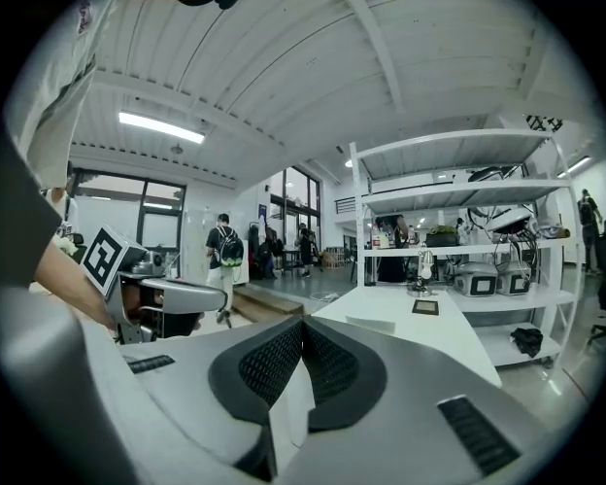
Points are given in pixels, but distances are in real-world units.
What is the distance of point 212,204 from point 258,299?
8.146 feet

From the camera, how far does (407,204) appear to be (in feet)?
3.82

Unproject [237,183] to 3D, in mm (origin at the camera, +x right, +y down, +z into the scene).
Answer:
(-1722, -1553, 3520)

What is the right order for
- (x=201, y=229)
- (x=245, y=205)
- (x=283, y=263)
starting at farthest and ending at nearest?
(x=283, y=263), (x=245, y=205), (x=201, y=229)

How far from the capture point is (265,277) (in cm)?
369.8

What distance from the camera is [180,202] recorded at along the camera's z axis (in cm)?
275.7

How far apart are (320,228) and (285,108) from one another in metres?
4.96

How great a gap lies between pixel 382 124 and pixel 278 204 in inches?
154.80

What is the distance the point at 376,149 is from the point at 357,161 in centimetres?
18.8

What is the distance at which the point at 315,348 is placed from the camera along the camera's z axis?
8.2cm

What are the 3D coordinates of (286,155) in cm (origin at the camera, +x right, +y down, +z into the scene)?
(-31.2, -159.4, 243.5)

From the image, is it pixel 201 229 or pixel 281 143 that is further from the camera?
pixel 201 229

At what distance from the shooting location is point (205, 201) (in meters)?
3.02

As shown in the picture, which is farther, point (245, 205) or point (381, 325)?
point (245, 205)

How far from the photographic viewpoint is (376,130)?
154.9cm

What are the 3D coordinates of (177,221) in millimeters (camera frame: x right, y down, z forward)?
(-2855, -482, 2732)

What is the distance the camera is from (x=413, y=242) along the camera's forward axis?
1.19 metres

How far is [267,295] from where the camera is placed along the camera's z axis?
2.55 meters

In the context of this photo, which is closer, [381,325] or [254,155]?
[381,325]

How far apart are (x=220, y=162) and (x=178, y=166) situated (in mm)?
1000

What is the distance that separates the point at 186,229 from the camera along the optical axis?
2.36 m

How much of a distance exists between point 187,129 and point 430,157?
270.5 centimetres

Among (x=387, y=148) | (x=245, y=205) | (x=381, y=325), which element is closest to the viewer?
(x=381, y=325)
